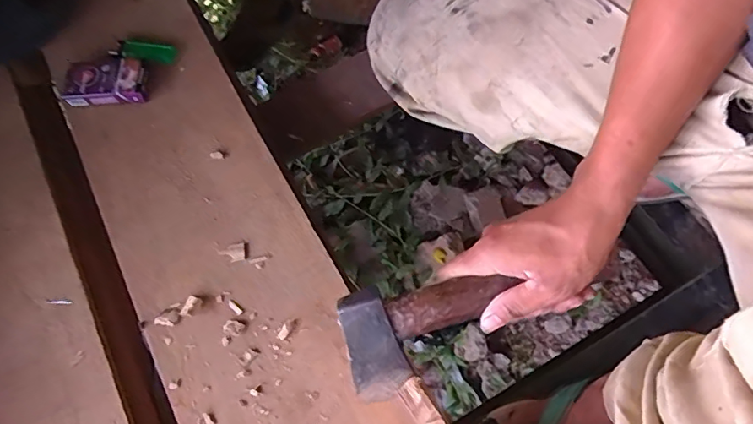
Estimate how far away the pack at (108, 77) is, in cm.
60.1
